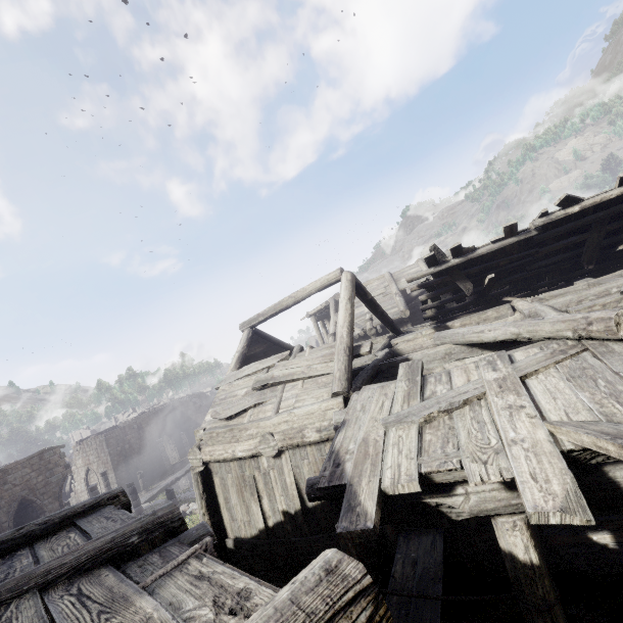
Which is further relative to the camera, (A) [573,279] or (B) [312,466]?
(A) [573,279]

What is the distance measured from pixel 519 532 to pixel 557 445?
1235mm

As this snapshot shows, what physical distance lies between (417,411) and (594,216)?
29.5 ft

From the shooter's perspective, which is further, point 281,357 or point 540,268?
point 540,268

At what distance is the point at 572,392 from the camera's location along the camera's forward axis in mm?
4220

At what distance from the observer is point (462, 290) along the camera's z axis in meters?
12.4

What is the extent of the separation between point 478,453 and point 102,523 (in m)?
4.39

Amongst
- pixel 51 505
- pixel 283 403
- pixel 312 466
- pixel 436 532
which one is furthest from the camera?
pixel 51 505

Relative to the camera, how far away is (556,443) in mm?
3582

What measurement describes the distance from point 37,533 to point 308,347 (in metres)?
6.86

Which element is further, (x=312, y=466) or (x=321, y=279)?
(x=321, y=279)

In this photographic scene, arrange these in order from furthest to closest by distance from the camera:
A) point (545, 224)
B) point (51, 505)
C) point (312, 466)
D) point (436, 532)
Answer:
1. point (51, 505)
2. point (545, 224)
3. point (312, 466)
4. point (436, 532)

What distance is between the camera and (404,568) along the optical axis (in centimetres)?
590

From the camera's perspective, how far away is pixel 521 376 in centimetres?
490

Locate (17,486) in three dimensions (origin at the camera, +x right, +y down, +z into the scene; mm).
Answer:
(-18842, 11269, 20752)

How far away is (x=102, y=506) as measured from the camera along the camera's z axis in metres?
4.40

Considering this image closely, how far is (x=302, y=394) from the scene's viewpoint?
315 inches

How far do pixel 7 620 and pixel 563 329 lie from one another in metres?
7.03

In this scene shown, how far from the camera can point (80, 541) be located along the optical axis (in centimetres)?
336

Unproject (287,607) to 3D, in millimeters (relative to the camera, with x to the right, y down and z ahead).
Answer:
(-101, 1232, 1345)

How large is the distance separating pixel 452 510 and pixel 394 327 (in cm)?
1042

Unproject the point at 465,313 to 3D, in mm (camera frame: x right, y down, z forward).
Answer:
(6378, 90, 13611)

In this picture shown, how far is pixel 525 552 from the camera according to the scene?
3857mm
